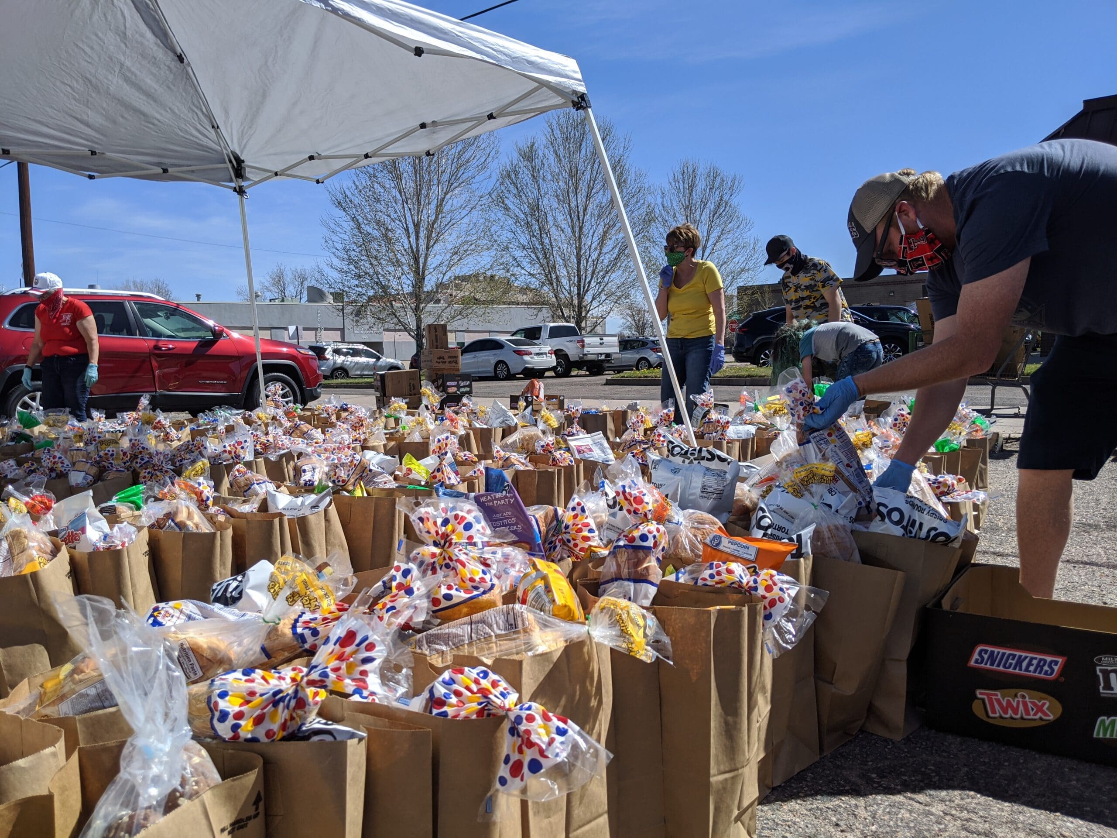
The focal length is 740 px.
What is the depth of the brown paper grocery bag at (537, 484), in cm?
278.3
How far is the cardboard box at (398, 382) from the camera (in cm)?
682.8
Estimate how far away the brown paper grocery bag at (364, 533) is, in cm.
234.8
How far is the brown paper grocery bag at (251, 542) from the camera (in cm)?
206.4
